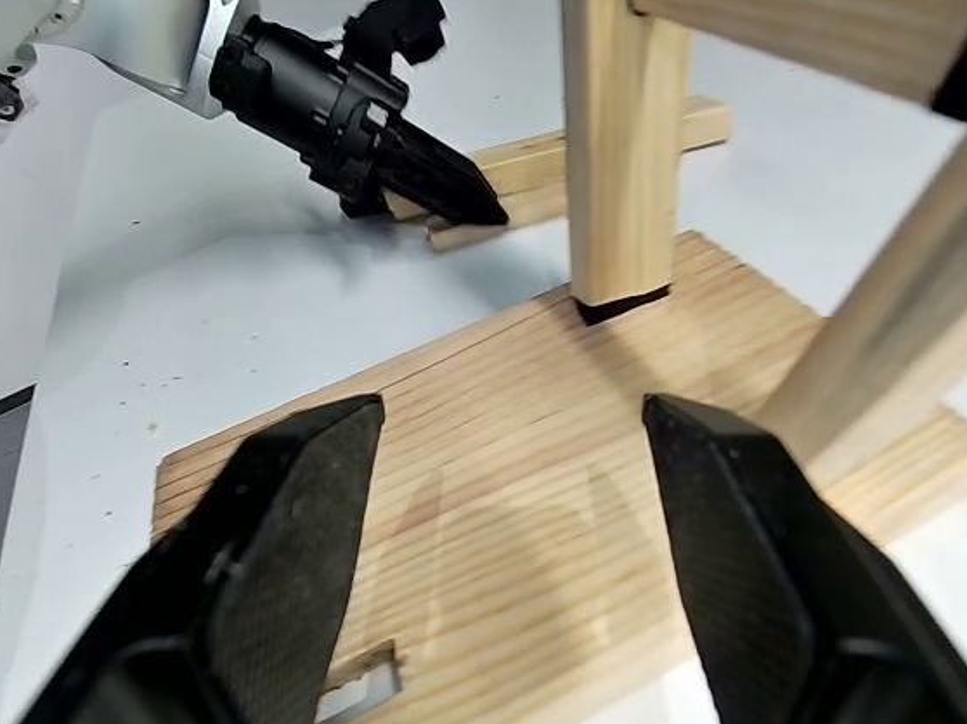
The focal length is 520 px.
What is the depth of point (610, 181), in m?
0.181
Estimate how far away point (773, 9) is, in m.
0.106
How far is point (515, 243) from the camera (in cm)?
29.4
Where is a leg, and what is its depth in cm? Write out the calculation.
Position in the image: (623, 58)
Opposite edges: (567, 126), (678, 123)
Size in the image = √((678 − 567)² + (126 − 123)²) = 111 px
Physical size ≈ 3.6 cm
Depth = focal length × physical size ÷ size in the image = 520 × 3.6 ÷ 111 = 16.9 cm
